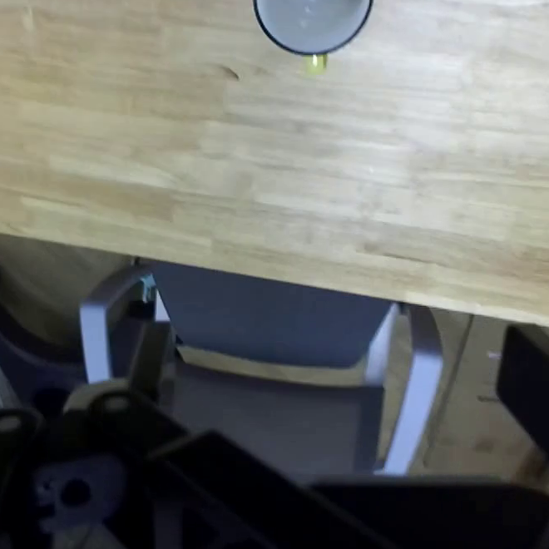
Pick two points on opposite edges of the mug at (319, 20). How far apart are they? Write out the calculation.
Real span ≈ 8.9 cm
Endpoints: (257, 20), (366, 20)
Span in the image = 366 − 257 = 109 px
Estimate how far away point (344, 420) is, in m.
1.23
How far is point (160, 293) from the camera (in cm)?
120.0
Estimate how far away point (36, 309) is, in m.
2.13
